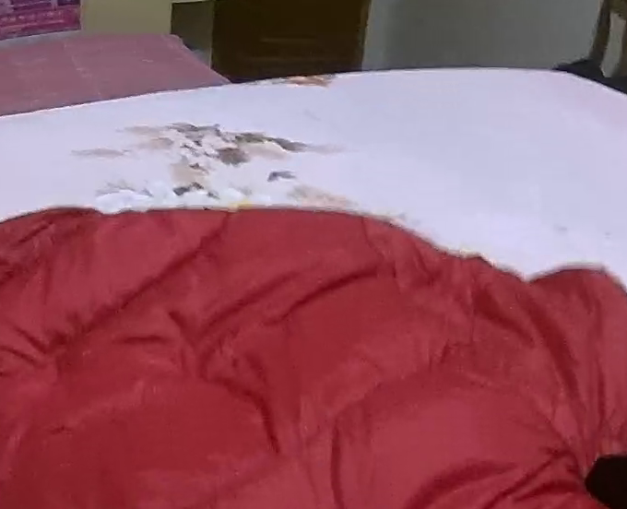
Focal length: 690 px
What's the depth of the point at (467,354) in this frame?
It's roughly 19.6 cm from the lens.
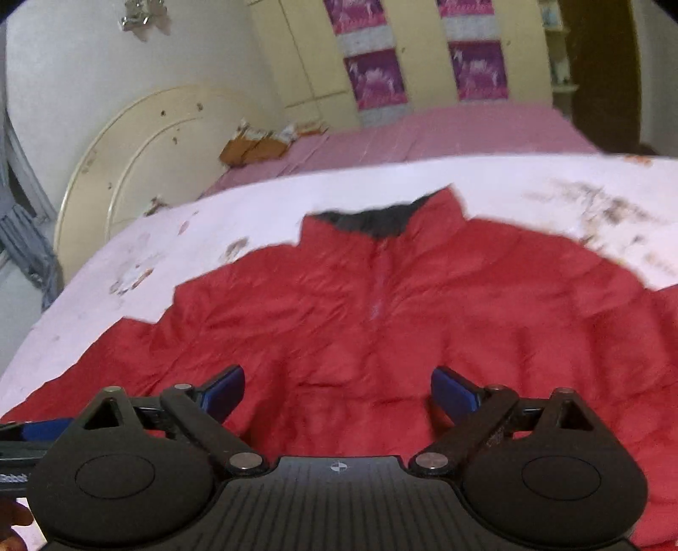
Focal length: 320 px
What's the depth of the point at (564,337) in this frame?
It's roughly 19.5 cm from the lens.
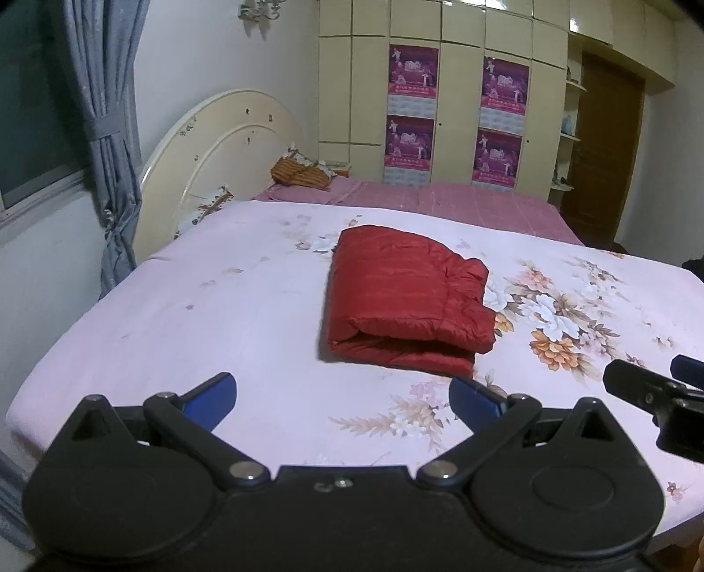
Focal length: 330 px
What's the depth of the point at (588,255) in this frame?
It's roughly 84.3 cm from the lens.
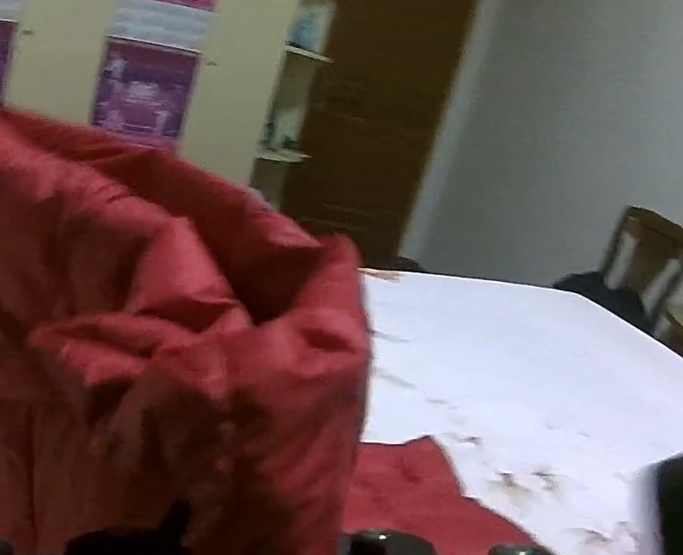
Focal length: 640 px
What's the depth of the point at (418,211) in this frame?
It's roughly 400.1 cm from the lens.
